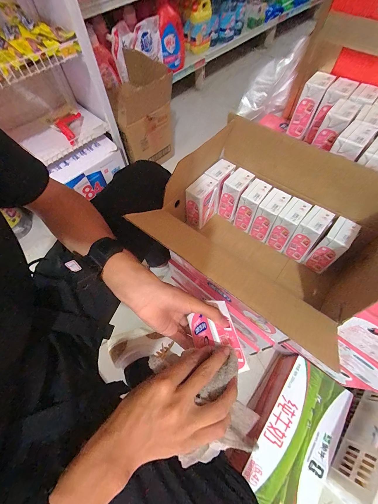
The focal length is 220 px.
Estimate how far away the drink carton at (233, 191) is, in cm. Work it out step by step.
Endpoints: (245, 169), (220, 216)
True size ~ 12.5 cm
Apparent size = sqrt((245 - 220)**2 + (216 - 169)**2) = 53 px
Distance = focal length * true size / apparent size = 220 * 12.5 / 53 = 51.9 cm
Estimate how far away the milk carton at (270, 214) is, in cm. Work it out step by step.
Endpoints: (281, 191), (253, 238)
True size ~ 12.3 cm
Apparent size = sqrt((281 - 253)**2 + (238 - 191)**2) = 55 px
Distance = focal length * true size / apparent size = 220 * 12.3 / 55 = 49.2 cm
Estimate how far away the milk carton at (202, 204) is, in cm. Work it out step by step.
Endpoints: (202, 174), (202, 227)
True size ~ 12.3 cm
Apparent size = 227 - 174 = 53 px
Distance = focal length * true size / apparent size = 220 * 12.3 / 53 = 51.1 cm
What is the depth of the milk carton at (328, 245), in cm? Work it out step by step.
Endpoints: (352, 222), (313, 270)
True size ~ 12.6 cm
Apparent size = sqrt((352 - 313)**2 + (270 - 222)**2) = 62 px
Distance = focal length * true size / apparent size = 220 * 12.6 / 62 = 44.7 cm
